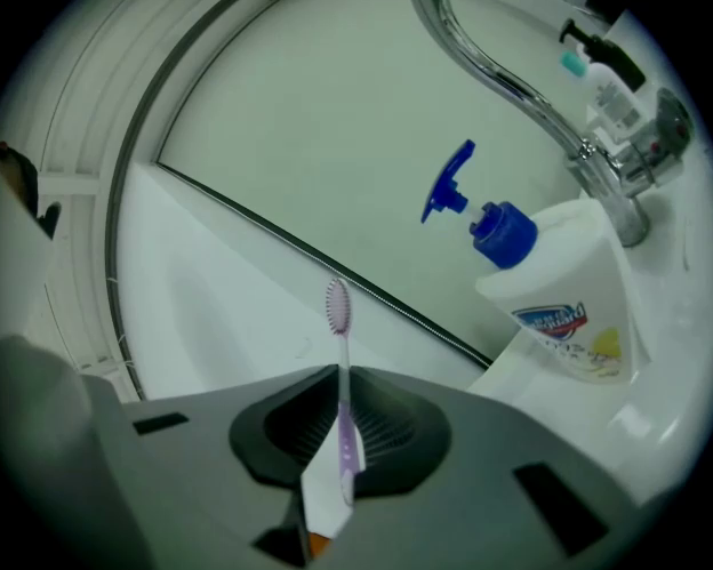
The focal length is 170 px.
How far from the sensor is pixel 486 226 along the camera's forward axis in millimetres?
70

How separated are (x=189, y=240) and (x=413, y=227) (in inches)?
17.02

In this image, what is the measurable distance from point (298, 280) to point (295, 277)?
0.01 metres

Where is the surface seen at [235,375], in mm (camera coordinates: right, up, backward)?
(-219, -167, -256)

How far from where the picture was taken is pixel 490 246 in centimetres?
7.2

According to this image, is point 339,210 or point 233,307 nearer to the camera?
point 233,307

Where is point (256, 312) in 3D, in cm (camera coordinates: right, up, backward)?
(-13.7, -3.8, -21.7)

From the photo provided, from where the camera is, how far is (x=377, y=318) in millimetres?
364

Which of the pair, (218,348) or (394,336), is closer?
(218,348)

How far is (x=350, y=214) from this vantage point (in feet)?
1.12

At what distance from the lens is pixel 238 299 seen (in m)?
0.22

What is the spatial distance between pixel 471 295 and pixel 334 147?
1.398 ft

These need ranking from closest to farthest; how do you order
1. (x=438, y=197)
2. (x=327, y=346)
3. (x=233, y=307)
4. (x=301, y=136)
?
(x=438, y=197) < (x=327, y=346) < (x=233, y=307) < (x=301, y=136)

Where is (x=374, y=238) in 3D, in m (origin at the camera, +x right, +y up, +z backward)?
(0.036, 0.094, -0.339)

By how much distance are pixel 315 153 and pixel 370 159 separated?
0.427 ft

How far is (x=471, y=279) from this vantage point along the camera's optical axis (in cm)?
30.9

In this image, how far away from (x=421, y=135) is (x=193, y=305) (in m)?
0.57

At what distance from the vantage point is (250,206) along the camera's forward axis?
392 mm

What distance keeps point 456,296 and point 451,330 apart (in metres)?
0.07

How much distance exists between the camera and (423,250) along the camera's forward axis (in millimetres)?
322

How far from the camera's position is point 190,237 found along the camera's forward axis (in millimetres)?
238

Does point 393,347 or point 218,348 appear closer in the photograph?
point 218,348

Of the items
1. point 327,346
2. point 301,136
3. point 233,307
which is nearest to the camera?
point 327,346
